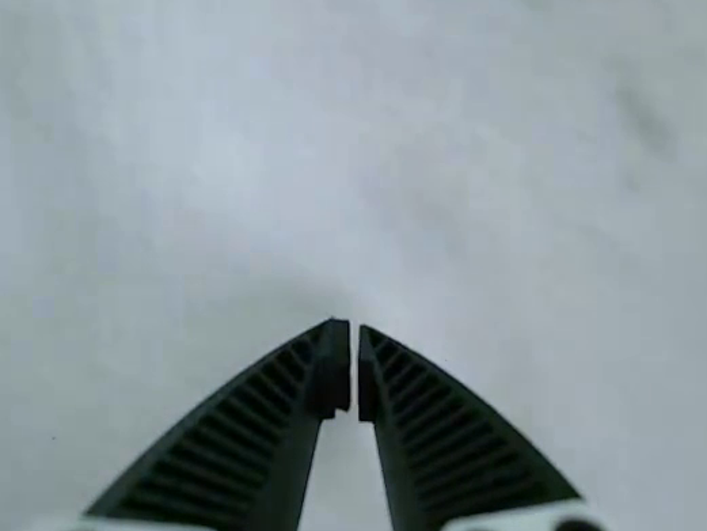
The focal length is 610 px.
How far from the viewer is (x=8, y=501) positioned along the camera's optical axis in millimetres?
161

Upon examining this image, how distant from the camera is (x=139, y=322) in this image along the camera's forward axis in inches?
5.92

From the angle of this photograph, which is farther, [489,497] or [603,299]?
[603,299]

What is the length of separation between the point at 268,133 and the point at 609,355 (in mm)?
91

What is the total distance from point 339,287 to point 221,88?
53 millimetres

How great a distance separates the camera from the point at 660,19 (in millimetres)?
124

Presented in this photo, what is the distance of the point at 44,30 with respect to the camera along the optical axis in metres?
0.148

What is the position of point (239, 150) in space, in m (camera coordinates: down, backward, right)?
(-0.027, -0.143, -0.026)

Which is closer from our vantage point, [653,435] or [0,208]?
[653,435]

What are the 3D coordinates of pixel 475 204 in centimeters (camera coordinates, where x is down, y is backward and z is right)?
(-1.4, -13.4, 2.7)

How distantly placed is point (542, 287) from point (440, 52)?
5.6 centimetres

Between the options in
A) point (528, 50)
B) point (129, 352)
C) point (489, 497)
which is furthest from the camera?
point (129, 352)

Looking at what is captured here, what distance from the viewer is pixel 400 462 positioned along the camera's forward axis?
0.090 meters

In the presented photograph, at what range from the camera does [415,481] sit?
0.087m

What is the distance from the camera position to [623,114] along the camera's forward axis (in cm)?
12.7

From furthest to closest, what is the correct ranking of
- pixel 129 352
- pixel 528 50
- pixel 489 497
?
1. pixel 129 352
2. pixel 528 50
3. pixel 489 497

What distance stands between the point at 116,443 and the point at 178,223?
0.185 feet

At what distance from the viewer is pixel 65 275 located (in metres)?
0.153

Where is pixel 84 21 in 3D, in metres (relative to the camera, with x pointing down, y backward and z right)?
(-0.058, -0.146, -0.063)

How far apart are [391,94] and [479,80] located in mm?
20

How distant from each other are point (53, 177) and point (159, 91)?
0.111 ft

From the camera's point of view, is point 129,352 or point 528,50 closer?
point 528,50

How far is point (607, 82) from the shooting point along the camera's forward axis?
0.417 feet
